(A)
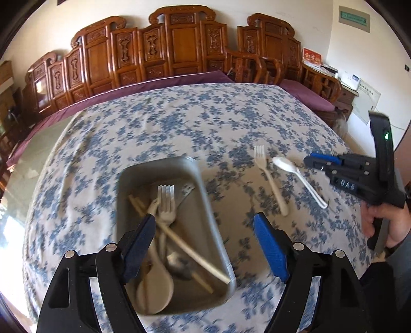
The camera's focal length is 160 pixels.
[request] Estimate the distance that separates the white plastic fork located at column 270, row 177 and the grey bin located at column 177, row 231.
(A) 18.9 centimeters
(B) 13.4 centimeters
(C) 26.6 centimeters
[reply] A
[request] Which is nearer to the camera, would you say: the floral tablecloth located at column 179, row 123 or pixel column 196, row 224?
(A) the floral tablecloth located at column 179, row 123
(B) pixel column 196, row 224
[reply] B
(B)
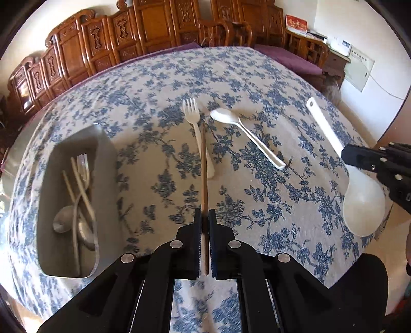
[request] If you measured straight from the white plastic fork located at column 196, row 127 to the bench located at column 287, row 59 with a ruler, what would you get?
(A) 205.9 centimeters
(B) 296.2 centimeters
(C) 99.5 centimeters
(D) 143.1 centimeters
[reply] C
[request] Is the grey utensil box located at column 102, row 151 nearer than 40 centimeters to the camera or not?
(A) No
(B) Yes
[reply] B
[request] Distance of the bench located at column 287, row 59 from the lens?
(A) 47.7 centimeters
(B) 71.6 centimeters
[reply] B
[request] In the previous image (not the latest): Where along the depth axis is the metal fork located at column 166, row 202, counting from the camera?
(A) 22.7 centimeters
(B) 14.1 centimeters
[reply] A
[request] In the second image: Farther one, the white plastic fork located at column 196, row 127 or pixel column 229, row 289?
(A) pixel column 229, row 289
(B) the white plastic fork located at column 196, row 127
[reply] B
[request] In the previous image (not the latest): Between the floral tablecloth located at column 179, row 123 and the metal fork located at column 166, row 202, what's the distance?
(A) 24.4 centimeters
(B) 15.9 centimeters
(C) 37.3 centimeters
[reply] A
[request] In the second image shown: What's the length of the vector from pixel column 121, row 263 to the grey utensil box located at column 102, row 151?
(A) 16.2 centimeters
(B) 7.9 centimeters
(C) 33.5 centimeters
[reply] A
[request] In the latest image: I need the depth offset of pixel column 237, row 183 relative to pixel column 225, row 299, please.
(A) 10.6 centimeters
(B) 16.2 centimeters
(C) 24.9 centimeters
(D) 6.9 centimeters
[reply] D
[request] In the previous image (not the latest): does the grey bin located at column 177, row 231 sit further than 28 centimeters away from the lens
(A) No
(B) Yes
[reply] A
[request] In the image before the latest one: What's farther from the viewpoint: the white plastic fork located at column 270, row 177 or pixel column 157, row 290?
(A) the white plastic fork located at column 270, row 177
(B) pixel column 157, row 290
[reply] A
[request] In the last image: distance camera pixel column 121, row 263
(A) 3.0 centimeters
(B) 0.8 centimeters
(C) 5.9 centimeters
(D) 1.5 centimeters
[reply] C
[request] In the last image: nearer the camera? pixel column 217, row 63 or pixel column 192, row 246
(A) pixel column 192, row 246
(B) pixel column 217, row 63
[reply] A
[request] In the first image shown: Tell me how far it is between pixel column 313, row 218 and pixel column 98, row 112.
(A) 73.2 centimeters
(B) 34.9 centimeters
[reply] A
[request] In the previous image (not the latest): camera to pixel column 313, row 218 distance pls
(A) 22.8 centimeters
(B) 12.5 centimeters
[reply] A
